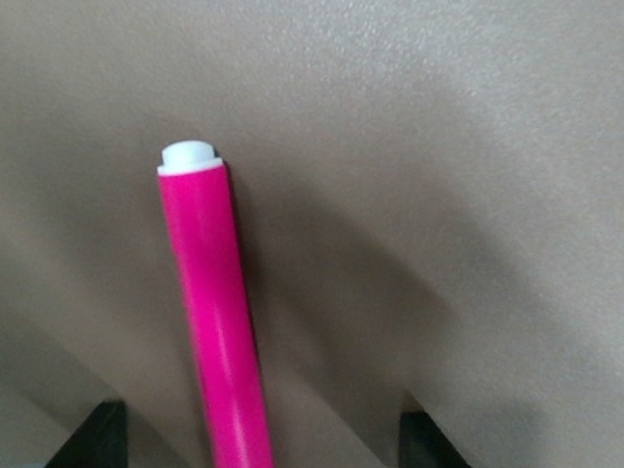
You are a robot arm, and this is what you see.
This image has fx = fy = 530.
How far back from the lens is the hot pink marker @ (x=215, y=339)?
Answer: 0.129 meters.
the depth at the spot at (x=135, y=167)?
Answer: 0.128 meters.
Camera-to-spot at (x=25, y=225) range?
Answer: 0.133 meters.
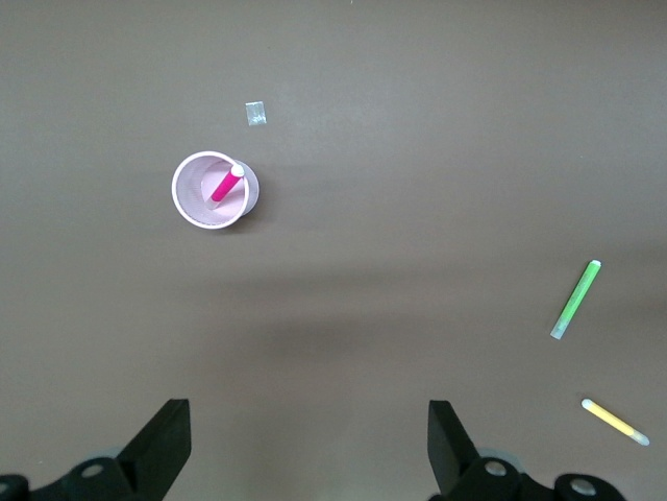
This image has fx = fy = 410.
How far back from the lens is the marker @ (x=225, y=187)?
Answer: 0.509 meters.
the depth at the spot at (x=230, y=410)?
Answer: 0.631 meters.
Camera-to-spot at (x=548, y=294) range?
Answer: 0.611 meters.
